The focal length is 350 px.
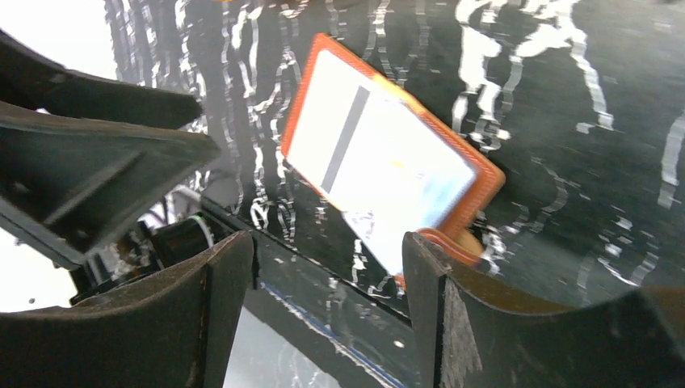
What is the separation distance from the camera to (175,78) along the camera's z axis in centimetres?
41.0

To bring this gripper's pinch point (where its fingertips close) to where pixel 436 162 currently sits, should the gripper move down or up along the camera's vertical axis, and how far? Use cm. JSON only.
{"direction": "up", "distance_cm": 3.7}

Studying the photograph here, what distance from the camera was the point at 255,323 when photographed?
0.44 metres

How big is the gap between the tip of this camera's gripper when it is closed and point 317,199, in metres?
0.15

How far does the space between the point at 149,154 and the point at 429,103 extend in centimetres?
15.0

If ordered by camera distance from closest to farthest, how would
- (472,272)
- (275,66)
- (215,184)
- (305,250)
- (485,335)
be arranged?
(485,335), (472,272), (275,66), (305,250), (215,184)

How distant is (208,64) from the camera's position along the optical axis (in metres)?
0.35

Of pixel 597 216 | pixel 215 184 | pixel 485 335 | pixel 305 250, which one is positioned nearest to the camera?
pixel 485 335

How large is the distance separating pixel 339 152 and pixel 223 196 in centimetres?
21.2

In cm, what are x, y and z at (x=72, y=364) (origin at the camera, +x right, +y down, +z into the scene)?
(-4.2, 2.6, 5.3)

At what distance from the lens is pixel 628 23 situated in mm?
136

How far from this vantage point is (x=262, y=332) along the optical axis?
434mm

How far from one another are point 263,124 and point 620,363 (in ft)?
1.01

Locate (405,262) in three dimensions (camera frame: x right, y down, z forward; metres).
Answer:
(0.025, 0.026, 0.138)

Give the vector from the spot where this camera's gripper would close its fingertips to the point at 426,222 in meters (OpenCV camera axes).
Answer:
(0.058, -0.003, 0.060)

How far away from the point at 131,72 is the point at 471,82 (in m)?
0.51

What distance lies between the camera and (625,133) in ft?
0.48

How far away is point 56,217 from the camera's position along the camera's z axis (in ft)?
0.49

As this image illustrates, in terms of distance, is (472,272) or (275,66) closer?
(472,272)

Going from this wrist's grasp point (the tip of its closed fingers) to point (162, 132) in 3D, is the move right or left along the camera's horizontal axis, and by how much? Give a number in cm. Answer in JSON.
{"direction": "left", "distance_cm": 7.7}

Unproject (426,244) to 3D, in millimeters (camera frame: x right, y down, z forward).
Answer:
(29, 16, 123)

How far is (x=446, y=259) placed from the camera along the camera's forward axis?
10.7cm

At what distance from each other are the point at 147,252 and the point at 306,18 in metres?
0.28

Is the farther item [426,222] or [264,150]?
[264,150]

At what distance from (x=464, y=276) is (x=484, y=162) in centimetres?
10.0

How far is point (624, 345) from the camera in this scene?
0.124 ft

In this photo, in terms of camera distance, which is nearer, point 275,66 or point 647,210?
point 647,210
